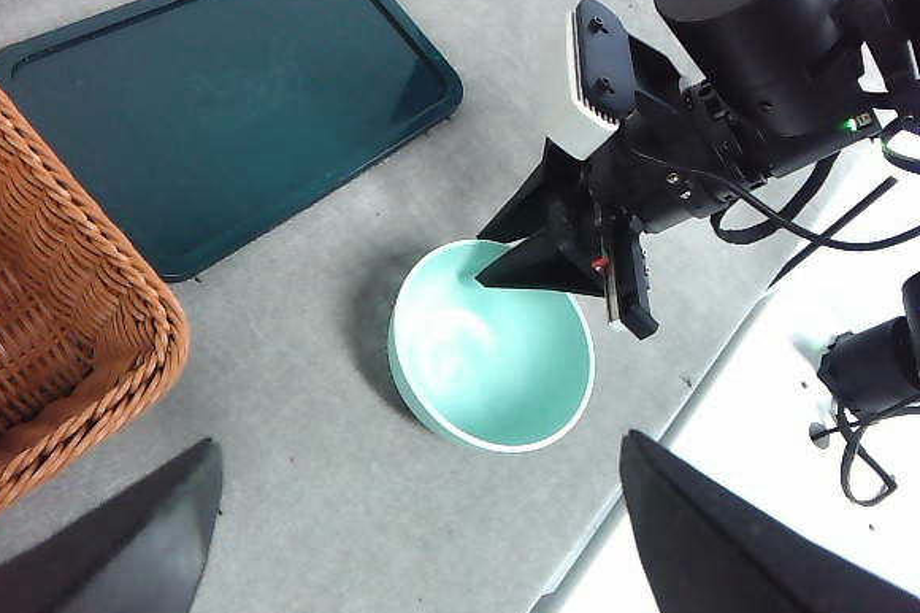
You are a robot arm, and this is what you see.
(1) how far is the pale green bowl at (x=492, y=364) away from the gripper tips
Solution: 32.5 cm.
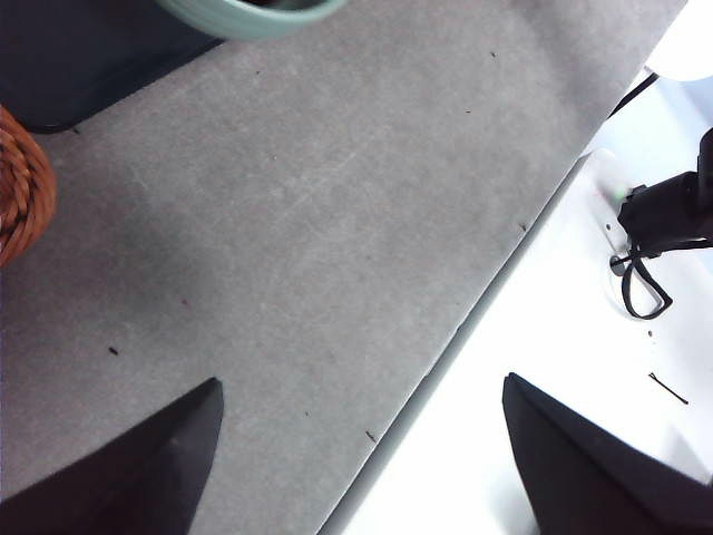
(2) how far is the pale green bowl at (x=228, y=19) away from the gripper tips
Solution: 17.6 cm.
